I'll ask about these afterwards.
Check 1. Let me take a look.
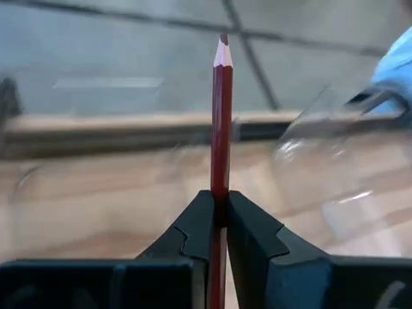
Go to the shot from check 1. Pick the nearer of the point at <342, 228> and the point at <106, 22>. the point at <342, 228>
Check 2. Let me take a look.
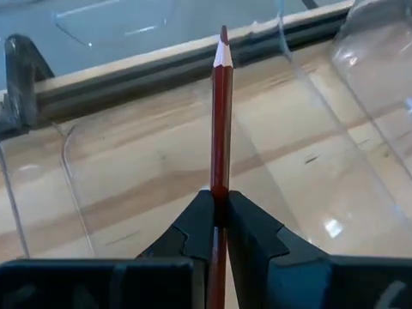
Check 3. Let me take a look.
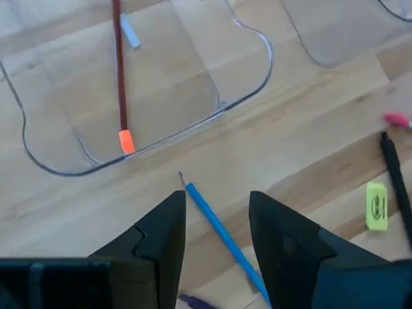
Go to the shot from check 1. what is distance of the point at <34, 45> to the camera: 52.0 inches
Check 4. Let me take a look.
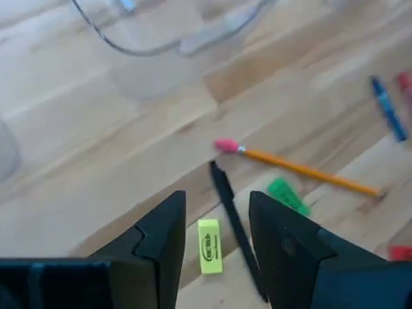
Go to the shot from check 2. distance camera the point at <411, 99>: 11.3 inches
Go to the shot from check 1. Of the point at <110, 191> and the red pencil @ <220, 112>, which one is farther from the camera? the point at <110, 191>
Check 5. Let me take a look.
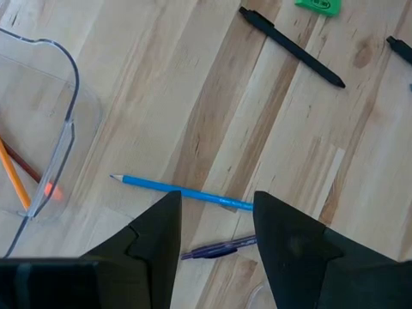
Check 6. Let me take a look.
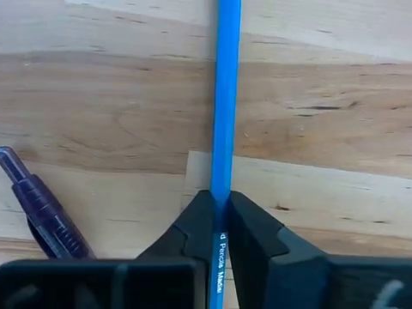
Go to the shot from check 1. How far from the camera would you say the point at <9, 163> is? 8.8 inches
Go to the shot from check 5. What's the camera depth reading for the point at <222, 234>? 12.0 inches
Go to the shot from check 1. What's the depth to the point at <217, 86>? 3.9 inches
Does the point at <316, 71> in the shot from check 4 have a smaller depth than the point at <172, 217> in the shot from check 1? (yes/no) no
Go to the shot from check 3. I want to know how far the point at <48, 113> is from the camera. 10.4 inches
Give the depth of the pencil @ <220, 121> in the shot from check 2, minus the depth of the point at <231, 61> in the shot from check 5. -8.3 inches
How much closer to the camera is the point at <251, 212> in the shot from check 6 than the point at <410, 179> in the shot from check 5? 9.6 inches
